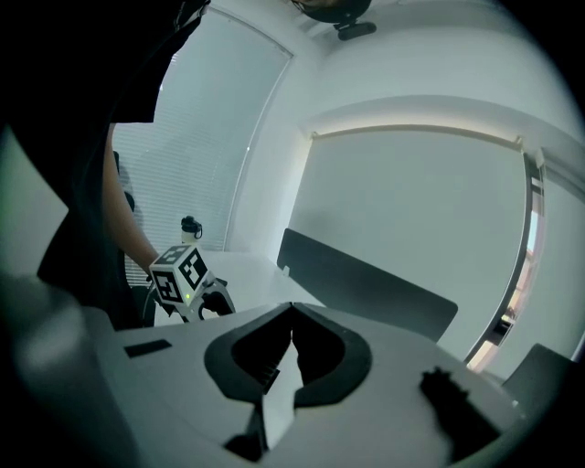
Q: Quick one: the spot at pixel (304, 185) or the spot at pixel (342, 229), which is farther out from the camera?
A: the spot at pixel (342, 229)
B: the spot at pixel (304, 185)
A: B
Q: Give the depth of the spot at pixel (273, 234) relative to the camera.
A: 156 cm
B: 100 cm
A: B
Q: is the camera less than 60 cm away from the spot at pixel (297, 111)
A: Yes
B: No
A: B
